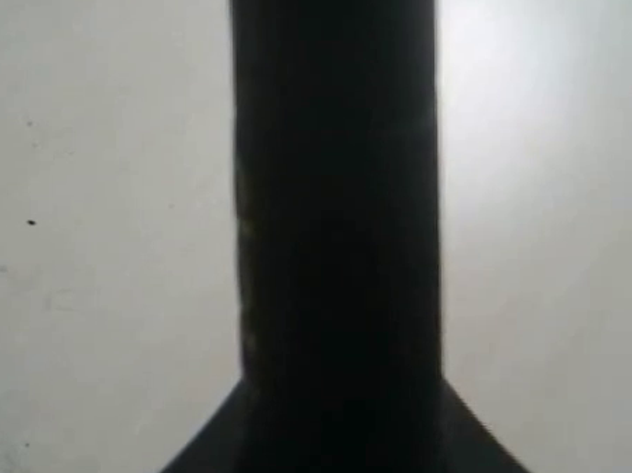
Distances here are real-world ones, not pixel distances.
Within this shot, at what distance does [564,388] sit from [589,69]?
0.173 m

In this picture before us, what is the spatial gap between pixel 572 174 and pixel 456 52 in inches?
3.11

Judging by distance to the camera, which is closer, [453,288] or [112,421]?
[112,421]

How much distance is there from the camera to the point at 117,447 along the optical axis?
0.595ft

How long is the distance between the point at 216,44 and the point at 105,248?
8.5cm

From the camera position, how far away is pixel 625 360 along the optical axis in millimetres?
294

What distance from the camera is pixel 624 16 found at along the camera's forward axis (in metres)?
0.388

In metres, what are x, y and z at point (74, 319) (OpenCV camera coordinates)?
(-0.064, 0.022, 0.186)

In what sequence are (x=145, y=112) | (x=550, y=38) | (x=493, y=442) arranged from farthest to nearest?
1. (x=550, y=38)
2. (x=145, y=112)
3. (x=493, y=442)

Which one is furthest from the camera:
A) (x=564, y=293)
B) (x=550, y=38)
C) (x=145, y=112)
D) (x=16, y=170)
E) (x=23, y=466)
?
(x=550, y=38)

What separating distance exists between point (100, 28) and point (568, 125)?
218 millimetres

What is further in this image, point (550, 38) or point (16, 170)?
point (550, 38)

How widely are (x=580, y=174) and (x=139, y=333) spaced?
22.3cm

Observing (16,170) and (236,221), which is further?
(236,221)

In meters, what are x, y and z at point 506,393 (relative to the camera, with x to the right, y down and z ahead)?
(0.071, 0.058, 0.254)

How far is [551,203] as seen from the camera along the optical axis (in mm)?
303

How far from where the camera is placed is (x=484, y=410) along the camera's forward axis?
0.246 meters

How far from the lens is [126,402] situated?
0.186 metres

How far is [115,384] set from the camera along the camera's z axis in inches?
7.31

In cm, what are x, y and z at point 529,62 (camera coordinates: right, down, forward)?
(10.2, -8.4, 32.8)

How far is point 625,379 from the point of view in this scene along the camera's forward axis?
0.953 feet

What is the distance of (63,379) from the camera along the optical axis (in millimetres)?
180

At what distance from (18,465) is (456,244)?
166 millimetres
